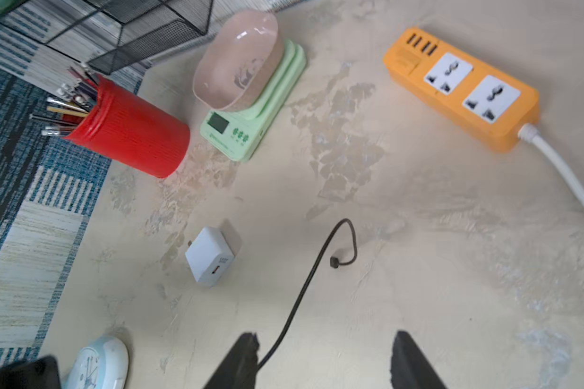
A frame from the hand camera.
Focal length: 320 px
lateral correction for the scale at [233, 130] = left
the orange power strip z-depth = 29.2 centimeters
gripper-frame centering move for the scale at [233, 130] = 14.0 centimeters left; 7.2 centimeters down
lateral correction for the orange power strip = right
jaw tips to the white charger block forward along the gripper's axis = 26.0 centimeters
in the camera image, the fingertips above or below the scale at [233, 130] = below
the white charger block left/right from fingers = 15.1 centimeters left
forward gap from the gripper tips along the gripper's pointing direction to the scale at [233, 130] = 39.3 centimeters
